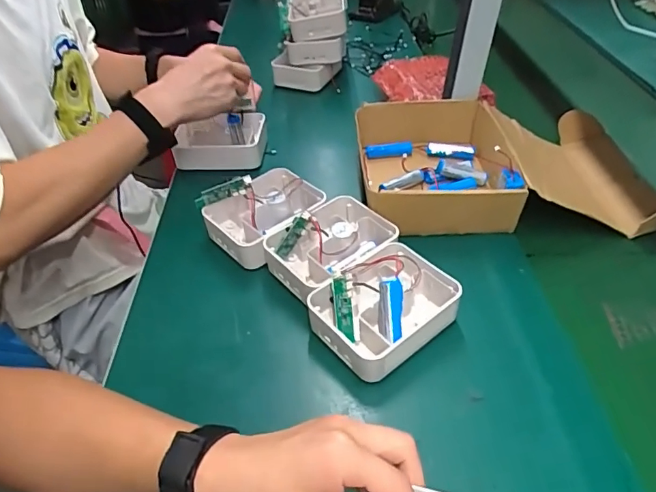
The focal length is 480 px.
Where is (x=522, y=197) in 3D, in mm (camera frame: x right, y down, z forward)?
(216, -54, 536)

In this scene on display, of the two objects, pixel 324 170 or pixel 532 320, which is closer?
pixel 532 320

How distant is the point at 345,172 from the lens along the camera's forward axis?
0.694 metres

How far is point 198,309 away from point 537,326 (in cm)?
35.0

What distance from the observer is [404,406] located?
42.5 cm

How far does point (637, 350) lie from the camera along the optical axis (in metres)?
0.500

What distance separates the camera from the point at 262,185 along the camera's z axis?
606 mm

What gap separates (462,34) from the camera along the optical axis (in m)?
0.649

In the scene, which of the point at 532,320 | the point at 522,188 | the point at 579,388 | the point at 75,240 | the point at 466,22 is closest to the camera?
the point at 579,388

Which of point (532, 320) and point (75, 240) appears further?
point (75, 240)

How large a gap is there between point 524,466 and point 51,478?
0.360 metres

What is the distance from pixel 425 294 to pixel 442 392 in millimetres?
107

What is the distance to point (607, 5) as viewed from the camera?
106.7cm

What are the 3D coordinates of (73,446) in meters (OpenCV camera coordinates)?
(-0.182, 0.144, 0.344)

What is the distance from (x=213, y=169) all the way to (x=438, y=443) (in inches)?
18.67

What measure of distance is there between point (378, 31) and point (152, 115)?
72.6 cm

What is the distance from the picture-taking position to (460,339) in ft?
1.550

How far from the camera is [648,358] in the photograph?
0.499 meters

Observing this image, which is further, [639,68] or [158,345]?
[639,68]

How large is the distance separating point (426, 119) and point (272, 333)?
40.3cm

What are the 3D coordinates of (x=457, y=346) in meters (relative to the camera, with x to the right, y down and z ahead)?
(0.126, 0.098, 0.467)

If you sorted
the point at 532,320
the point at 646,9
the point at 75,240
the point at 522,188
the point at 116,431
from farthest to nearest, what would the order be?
1. the point at 646,9
2. the point at 75,240
3. the point at 522,188
4. the point at 532,320
5. the point at 116,431

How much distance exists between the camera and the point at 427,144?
2.300 ft
